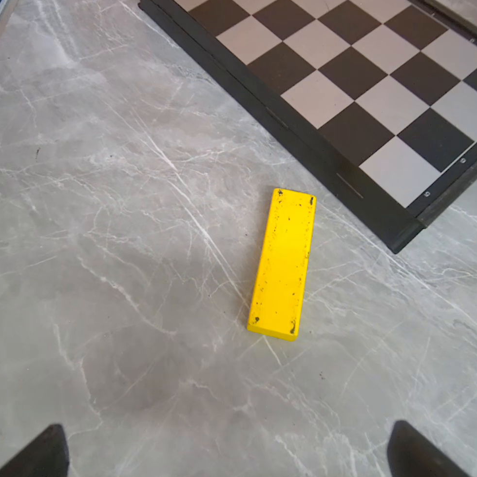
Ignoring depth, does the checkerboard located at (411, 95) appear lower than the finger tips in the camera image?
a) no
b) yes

a

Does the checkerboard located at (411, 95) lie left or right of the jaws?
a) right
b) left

a

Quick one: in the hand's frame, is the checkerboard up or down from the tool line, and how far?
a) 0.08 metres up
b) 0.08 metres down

a

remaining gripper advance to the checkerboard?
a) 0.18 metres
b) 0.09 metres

a

